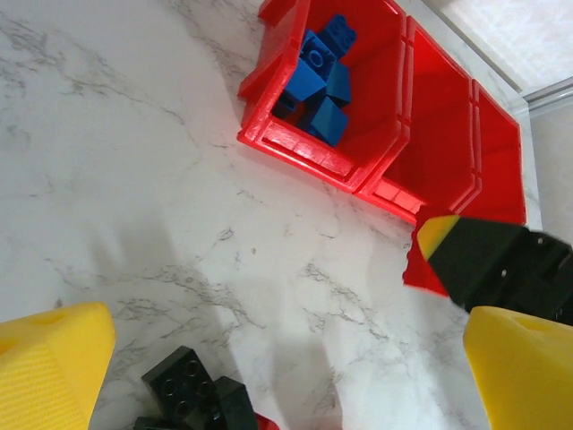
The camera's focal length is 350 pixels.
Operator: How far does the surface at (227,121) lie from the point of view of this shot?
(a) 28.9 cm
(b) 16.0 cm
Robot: a
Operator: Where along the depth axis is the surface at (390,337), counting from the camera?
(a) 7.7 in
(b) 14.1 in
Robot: b
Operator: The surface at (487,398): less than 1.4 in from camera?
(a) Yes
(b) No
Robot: b
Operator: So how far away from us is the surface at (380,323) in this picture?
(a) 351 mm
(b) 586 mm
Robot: a
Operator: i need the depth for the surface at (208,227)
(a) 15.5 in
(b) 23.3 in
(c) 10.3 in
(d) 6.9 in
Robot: c
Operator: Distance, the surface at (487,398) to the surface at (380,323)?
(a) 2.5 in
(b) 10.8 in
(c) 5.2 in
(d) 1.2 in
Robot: b
